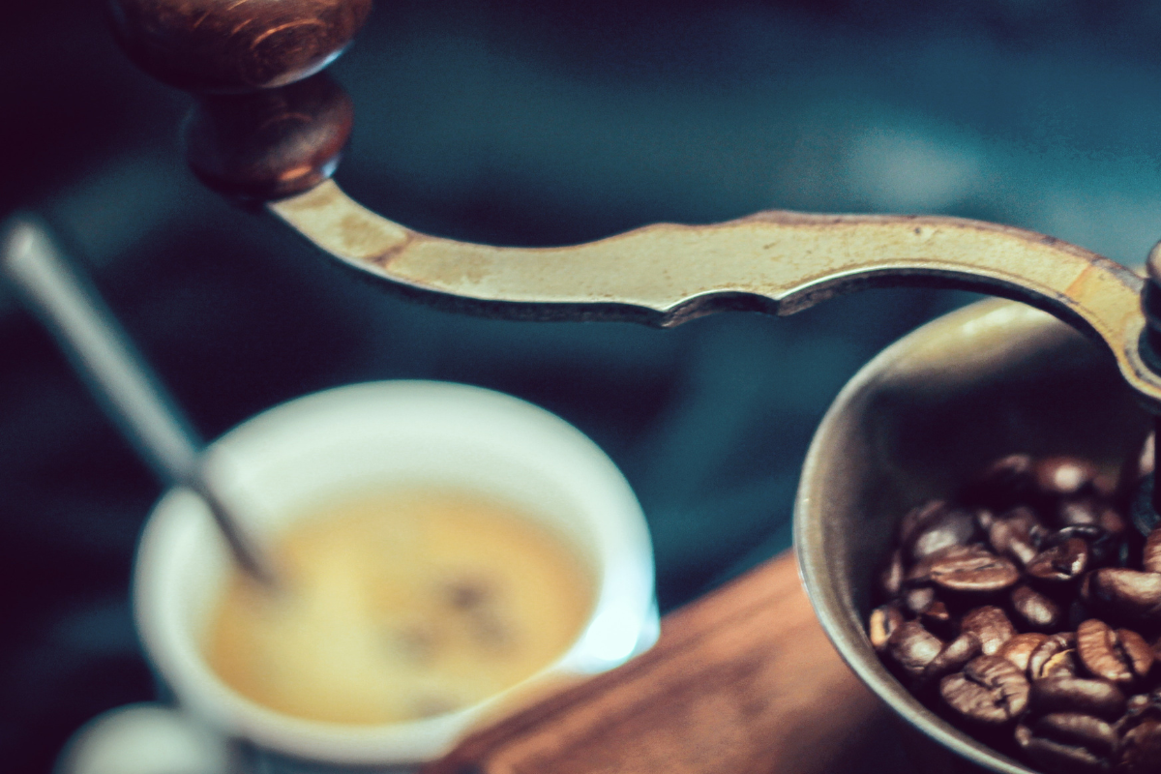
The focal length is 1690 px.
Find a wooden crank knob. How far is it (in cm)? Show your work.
Location: (270, 138)
Edges: (188, 159), (353, 118)
Size in the image = sqrt((353 - 188)**2 + (159 - 118)**2) = 170 px
Physical size ~ 1.9 cm
Depth = focal length * physical size / size in the image = 1690 * 1.9 / 170 = 18.9 cm
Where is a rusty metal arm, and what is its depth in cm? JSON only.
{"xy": [771, 275], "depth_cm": 18.0}
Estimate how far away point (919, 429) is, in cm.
20.6
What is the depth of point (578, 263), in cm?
18.5
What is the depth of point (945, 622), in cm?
19.3
